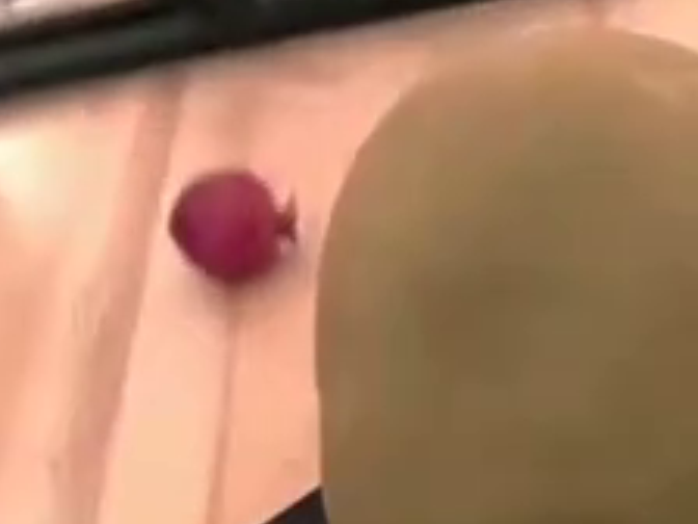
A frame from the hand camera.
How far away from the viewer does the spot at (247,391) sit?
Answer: 412 millimetres
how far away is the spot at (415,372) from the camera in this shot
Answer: 78 millimetres
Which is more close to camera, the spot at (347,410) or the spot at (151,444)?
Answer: the spot at (347,410)
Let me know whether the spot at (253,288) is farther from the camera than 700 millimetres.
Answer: no
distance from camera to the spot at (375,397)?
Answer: 80 millimetres
